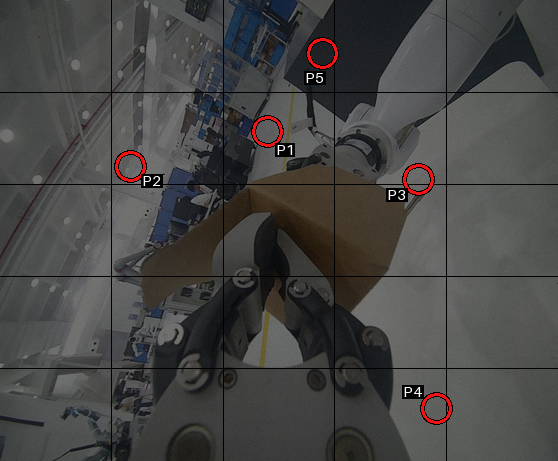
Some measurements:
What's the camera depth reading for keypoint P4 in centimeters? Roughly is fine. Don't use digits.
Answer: Thirty-one centimetres.
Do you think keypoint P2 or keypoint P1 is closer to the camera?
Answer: Keypoint P1.
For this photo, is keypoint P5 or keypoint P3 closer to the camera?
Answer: Keypoint P3.
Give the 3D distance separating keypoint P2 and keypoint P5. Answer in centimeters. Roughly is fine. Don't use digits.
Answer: Nine hundred fifty-eight centimetres.
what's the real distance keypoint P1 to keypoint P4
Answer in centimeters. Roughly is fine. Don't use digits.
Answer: Four hundred seventy-seven centimetres.
